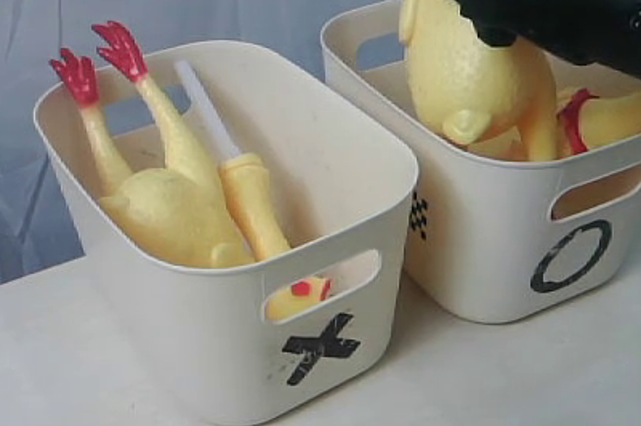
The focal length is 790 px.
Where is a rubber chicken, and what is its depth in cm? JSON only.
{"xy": [476, 90], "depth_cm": 46.4}
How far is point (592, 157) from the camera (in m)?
0.47
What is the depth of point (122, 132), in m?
0.60
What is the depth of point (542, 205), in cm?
48.4
